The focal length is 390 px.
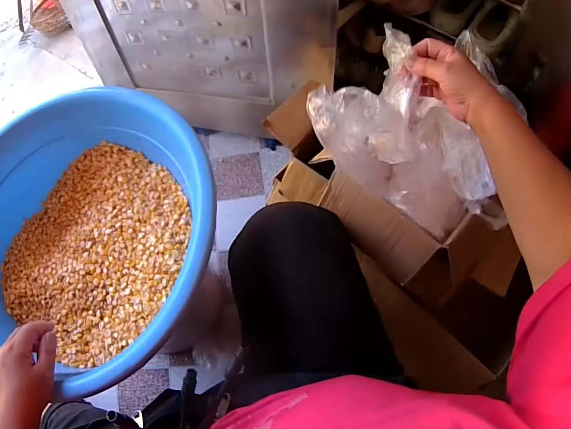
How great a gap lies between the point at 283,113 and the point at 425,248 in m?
0.359

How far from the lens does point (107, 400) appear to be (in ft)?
2.384

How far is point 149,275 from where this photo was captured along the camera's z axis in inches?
19.41

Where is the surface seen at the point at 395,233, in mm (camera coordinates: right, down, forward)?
(149, 27, 507)

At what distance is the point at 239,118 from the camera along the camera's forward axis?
1122mm

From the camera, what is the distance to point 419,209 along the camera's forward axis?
49.3 cm

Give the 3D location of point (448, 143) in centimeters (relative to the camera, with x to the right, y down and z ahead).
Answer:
(23.9, -9.7, 51.6)

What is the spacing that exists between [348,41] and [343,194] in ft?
1.962

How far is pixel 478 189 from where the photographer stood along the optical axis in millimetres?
464

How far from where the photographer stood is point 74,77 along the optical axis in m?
1.522

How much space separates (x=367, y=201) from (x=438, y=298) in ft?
0.730

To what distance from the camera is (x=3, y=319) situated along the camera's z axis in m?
0.464

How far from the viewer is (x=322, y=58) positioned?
2.495 feet

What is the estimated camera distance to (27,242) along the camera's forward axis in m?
0.558

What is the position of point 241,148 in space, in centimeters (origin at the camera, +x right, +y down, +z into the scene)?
(-12.5, -18.6, 107.5)
